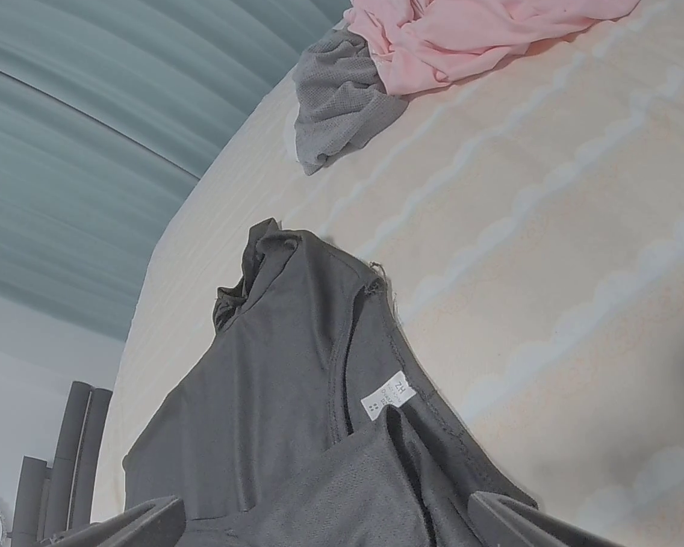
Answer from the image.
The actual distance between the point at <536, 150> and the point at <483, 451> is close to 195 millimetres.
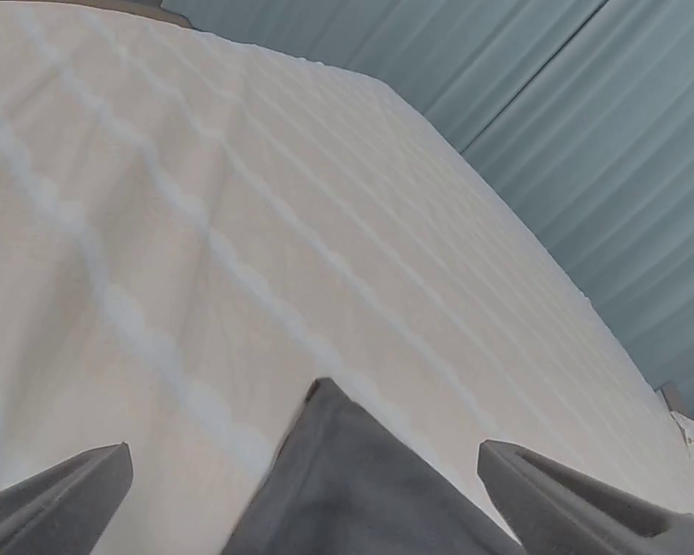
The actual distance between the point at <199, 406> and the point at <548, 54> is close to 1473 millimetres.
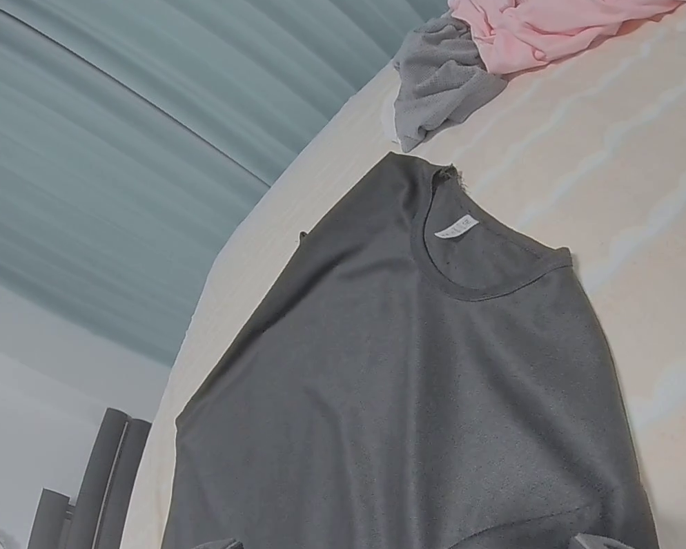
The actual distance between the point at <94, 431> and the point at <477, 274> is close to 2682 millimetres.
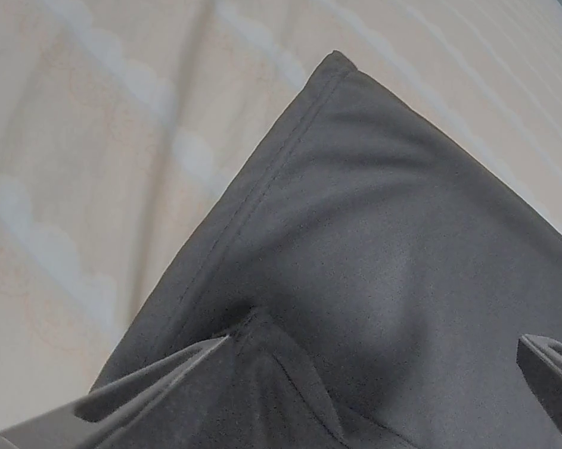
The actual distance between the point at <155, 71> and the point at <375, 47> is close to 147 millimetres.
